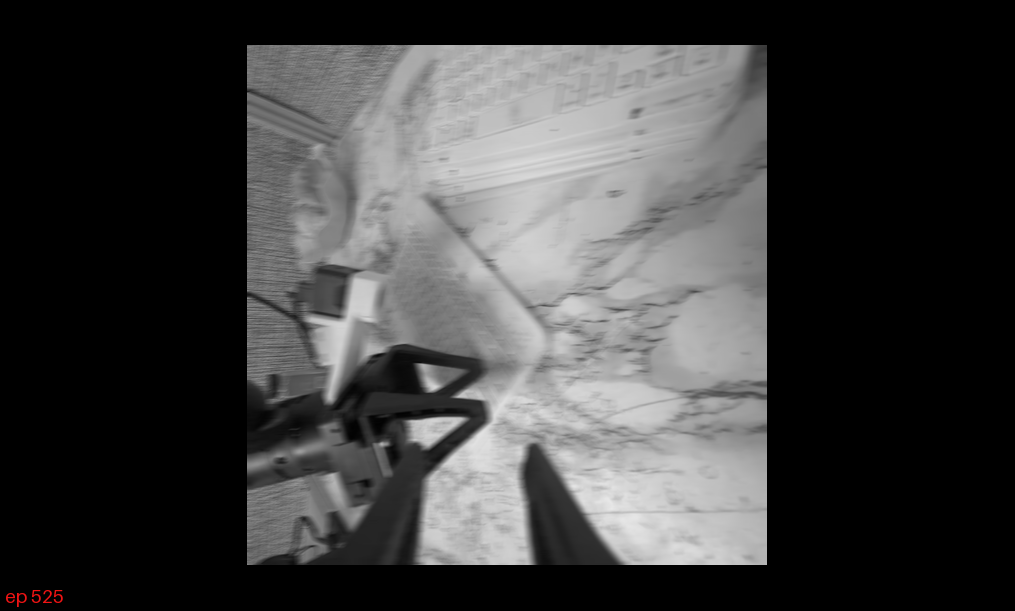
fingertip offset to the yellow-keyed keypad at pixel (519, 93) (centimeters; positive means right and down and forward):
+3.0, -11.7, +18.6
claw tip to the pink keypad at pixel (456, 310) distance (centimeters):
22.1
